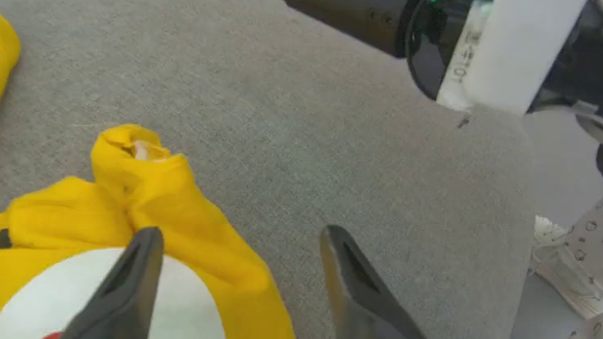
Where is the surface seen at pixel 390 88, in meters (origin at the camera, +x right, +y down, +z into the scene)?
(0.071, -0.065, 0.342)

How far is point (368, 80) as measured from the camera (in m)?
0.339

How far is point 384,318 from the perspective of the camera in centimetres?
7.7

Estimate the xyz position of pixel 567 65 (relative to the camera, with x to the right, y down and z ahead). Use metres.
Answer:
(0.085, -0.033, 0.139)

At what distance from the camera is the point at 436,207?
0.277 meters

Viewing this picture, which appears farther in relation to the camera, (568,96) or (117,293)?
(568,96)

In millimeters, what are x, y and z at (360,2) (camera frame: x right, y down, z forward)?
(23, -66, 166)

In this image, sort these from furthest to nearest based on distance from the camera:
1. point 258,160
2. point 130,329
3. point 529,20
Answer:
point 258,160 → point 529,20 → point 130,329

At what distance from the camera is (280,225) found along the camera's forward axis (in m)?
0.221

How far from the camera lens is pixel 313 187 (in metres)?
0.248

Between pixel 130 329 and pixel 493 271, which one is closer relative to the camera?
pixel 130 329

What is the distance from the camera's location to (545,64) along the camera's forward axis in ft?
0.422

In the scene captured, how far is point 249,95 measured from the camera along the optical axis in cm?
27.8

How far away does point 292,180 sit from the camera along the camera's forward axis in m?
0.245

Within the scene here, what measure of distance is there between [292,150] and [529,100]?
14.6cm

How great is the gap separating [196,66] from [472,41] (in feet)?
0.623

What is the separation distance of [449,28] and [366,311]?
113 millimetres

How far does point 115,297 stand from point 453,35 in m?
0.137

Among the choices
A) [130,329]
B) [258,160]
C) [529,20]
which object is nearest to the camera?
[130,329]

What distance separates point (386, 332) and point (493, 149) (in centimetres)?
30.1

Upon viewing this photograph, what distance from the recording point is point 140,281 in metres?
0.080

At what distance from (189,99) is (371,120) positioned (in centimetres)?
13.3

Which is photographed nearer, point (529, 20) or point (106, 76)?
point (529, 20)
